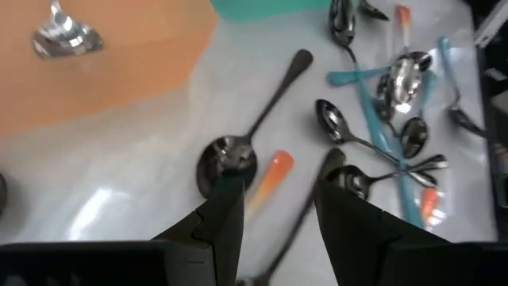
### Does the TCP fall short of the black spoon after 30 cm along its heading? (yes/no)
no

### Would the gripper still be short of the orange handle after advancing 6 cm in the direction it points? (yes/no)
yes

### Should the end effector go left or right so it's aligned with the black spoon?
left

